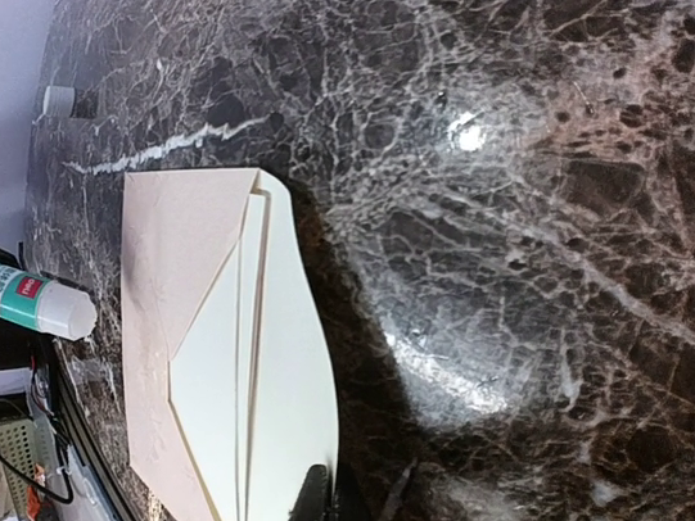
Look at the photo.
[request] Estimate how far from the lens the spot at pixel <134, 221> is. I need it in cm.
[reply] 18.3 centimetres, roughly.
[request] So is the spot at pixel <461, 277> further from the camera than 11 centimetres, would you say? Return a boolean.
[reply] false
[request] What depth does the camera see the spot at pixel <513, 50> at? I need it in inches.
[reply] Approximately 2.8 inches.
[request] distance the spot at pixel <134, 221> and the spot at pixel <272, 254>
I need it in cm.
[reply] It comes to 10.4 centimetres.
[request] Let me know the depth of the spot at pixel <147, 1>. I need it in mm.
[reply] Estimated at 182 millimetres.
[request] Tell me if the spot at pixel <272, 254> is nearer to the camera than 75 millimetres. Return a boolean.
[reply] false
